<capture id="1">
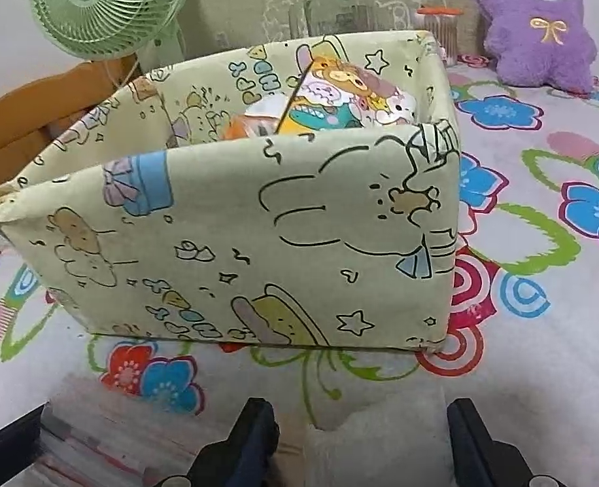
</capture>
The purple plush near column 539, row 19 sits 34.0 cm from the camera.
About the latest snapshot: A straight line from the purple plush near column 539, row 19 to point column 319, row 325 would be 42.6 cm long.
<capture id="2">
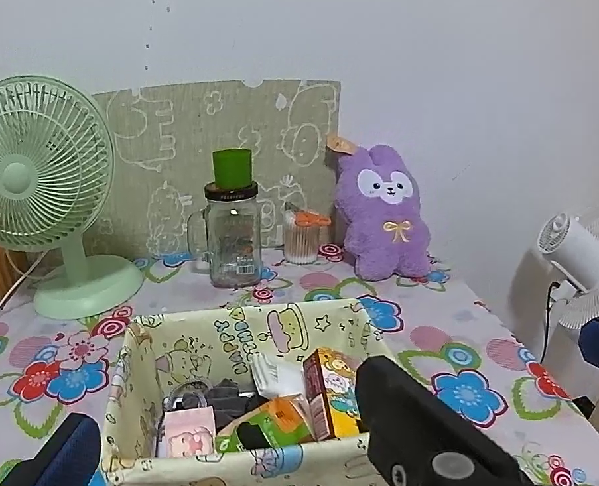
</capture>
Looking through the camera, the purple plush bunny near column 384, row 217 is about 59.0 cm away.
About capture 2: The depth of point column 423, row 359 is 42.2 cm.
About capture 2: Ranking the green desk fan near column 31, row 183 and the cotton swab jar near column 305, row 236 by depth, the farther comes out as the cotton swab jar.
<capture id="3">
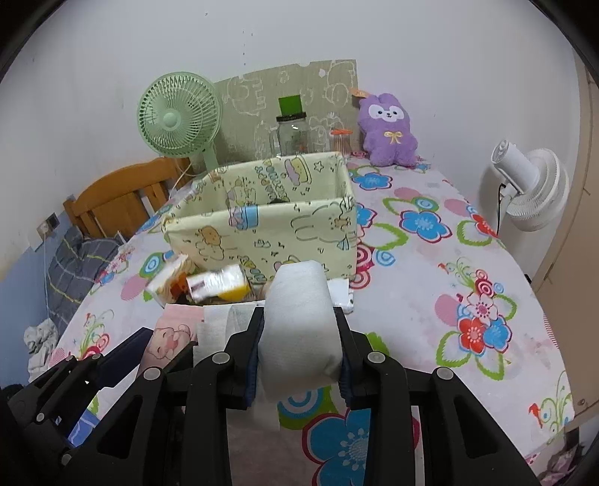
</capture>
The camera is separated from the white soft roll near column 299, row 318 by 9.4 cm.
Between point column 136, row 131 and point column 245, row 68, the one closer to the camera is point column 245, row 68.
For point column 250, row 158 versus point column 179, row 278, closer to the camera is point column 179, row 278.
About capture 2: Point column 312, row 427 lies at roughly 24.2 cm from the camera.
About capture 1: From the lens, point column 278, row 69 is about 23.6 cm away.
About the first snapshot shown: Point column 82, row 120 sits 20.5 cm from the camera.
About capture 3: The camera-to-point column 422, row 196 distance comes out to 35.9 cm.
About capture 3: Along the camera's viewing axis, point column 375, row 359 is 7.4 cm out.
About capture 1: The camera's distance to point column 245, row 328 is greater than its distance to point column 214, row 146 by 5.1 cm.
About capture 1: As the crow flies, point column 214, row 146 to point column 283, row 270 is 4.8 cm.
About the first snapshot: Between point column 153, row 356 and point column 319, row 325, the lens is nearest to point column 319, row 325.
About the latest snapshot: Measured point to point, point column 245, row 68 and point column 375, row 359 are 71.6 cm apart.
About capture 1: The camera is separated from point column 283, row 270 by 13.6 cm.
